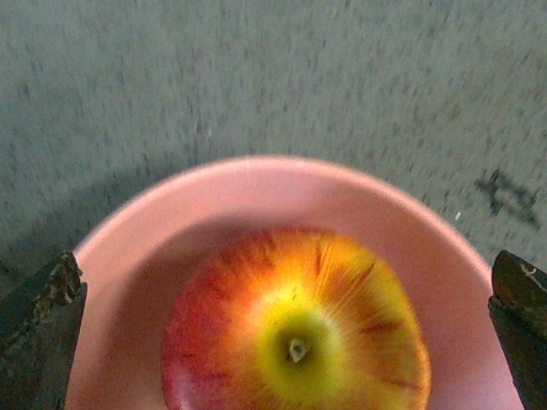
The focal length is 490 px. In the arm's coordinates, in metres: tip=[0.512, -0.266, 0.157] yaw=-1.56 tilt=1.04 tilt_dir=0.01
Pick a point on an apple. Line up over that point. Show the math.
Apple: at (295, 344)
Spot straight below the gripper: (267, 284)
Gap right in the image: about 0.006 m
Gap up in the image: about -0.014 m
Image right, in the arm's axes = (cos(yaw), sin(yaw)) = (cos(-1.56), sin(-1.56)) = (0.011, -1.000)
Image up, in the arm's axes = (-sin(yaw), cos(yaw)) = (1.000, 0.011)
Move = gap right * image right + gap up * image up = 0.006 * (0.011, -1.000) + (-0.014) * (1.000, 0.011) = (-0.014, -0.006) m
Goal = tip + move = (0.512, -0.266) + (-0.014, -0.006) = (0.498, -0.272) m
Length of the move = sqrt((-0.014)^2 + (-0.006)^2) = 0.015 m
Lined up before the move (within 0.02 m)? 0.015 < 0.02, so yes
